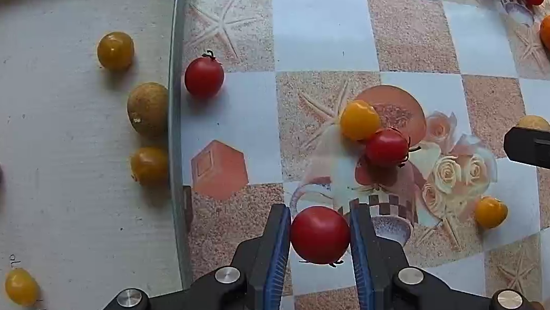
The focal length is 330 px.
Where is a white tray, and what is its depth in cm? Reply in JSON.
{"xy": [57, 103], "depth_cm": 14.8}
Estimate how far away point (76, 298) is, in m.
0.127
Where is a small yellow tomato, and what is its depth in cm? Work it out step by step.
Location: (359, 120)
Endpoints: (342, 134), (373, 108)
Size in the image = sqrt((373 - 342)^2 + (134 - 108)^2) = 40 px
Physical size ≈ 2.2 cm
Depth = focal length * physical size / size in the image = 330 * 2.2 / 40 = 18.2 cm
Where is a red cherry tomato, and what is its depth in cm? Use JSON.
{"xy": [318, 229], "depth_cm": 11.1}
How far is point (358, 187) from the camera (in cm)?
18.4
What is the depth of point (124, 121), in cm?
15.7
